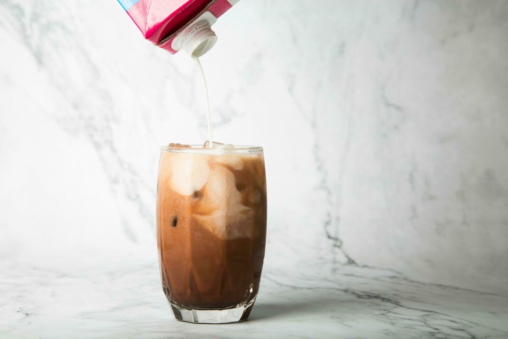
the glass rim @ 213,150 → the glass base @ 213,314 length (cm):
12.3
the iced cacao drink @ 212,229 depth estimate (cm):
68.9
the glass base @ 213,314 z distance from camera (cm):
70.4
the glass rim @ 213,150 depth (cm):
69.0
